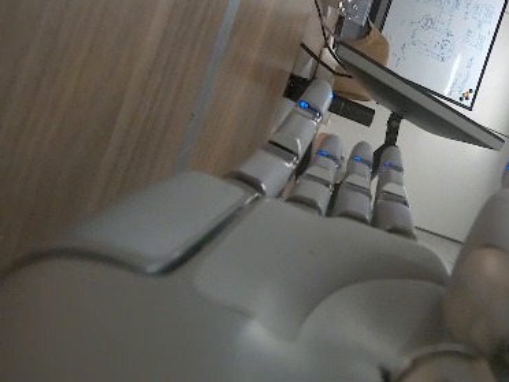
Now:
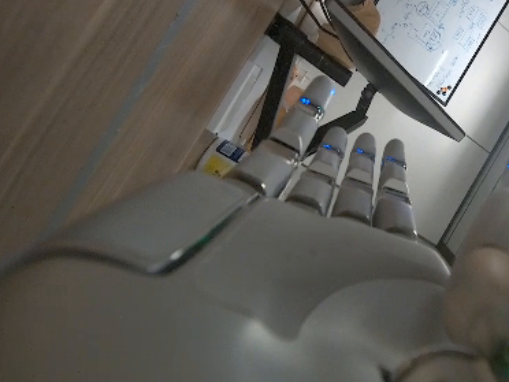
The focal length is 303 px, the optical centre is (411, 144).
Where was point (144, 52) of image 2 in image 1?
[168, 161]
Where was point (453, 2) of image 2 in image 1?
[456, 6]
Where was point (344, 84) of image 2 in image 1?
[369, 123]
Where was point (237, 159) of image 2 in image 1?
hidden
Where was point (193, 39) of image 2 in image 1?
[215, 129]
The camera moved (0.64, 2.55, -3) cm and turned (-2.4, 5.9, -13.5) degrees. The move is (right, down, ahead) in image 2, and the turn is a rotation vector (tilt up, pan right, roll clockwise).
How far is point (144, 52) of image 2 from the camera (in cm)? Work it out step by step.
Match in image 1: (168, 161)
Lens distortion: small, but non-square pixels can throw off triangulation
Depth by eye ≈ 25.5 cm
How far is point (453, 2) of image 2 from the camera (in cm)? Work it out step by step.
Match in image 1: (456, 6)
Lens distortion: small, but non-square pixels can throw off triangulation
Depth by eye ≈ 210.0 cm
